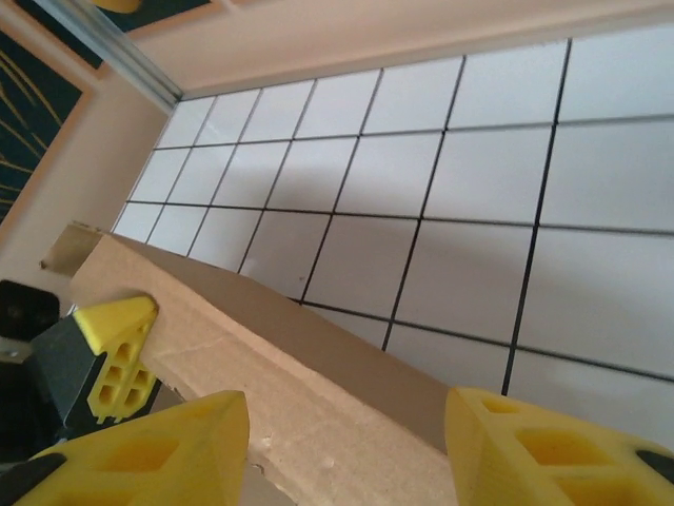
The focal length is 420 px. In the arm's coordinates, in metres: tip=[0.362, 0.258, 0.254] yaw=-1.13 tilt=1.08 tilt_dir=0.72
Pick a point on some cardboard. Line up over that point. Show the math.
Cardboard: at (348, 426)
Spot straight below the gripper: (433, 444)
Error right in the image ≈ -0.032 m
Error up in the image ≈ 0.008 m
Image right, in the arm's axes = (cos(yaw), sin(yaw)) = (cos(-1.13), sin(-1.13)) = (0.427, -0.904)
Image up, in the arm's axes = (-sin(yaw), cos(yaw)) = (0.904, 0.427)
Move = error right × image right + error up × image up = -0.032 × (0.427, -0.904) + 0.008 × (0.904, 0.427) = (-0.006, 0.032) m
Goal = tip + move = (0.362, 0.258) + (-0.006, 0.032) = (0.356, 0.290) m
Distance to move = √((-0.006)² + 0.032²) = 0.033 m
Already lined up (within 0.02 m)? 0.033 ≥ 0.02, so no
